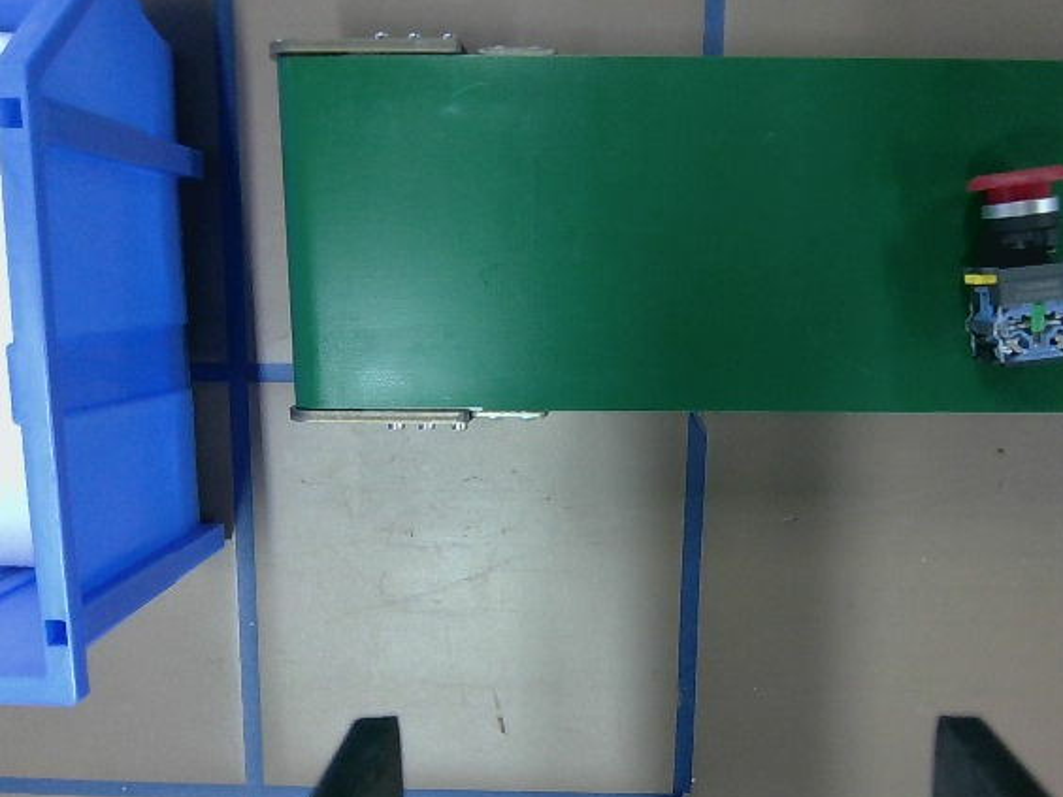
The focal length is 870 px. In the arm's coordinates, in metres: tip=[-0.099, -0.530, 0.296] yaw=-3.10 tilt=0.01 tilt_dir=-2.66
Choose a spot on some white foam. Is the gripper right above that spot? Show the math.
White foam: at (10, 549)
Going straight down, the gripper lands at: (631, 465)
Error right in the picture ≈ -0.315 m
Error up in the picture ≈ -0.033 m
Picture right, in the arm's axes = (cos(yaw), sin(yaw)) = (cos(-3.10), sin(-3.10)) = (-0.999, -0.042)
Picture up, in the arm's axes = (-sin(yaw), cos(yaw)) = (0.042, -0.999)
Move = error right · picture right + error up · picture up = -0.315 · (-0.999, -0.042) + (-0.033) · (0.042, -0.999) = (0.313, 0.046) m
Target = tip + move = (-0.099, -0.530) + (0.313, 0.046) = (0.214, -0.484) m
Length of the move = √(0.313² + 0.046²) = 0.316 m
Lined up (within 0.02 m)? 0.316 ≥ 0.02, so no
